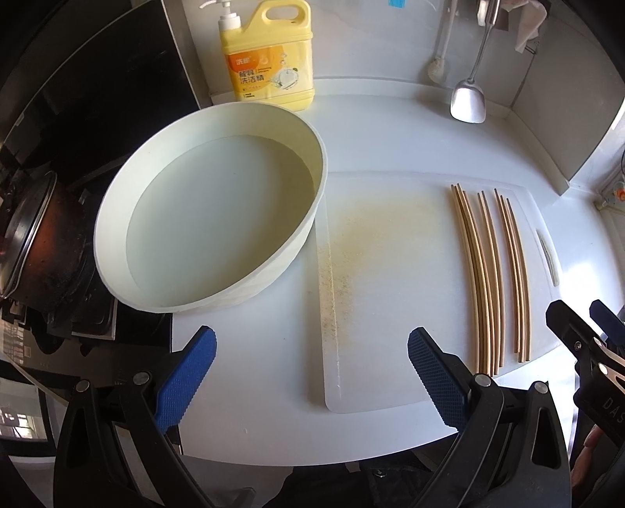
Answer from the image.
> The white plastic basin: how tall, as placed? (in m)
It stands 0.078 meters high.
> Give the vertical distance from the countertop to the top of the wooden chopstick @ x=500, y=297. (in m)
It reaches 0.015 meters.
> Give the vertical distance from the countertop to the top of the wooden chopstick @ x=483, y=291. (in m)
Its top is 0.020 meters up.
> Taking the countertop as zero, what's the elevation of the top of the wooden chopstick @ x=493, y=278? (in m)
It reaches 0.017 meters.
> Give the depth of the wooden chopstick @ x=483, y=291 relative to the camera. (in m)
It's 0.214 meters away.
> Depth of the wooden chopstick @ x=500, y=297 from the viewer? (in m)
Around 0.214 meters.
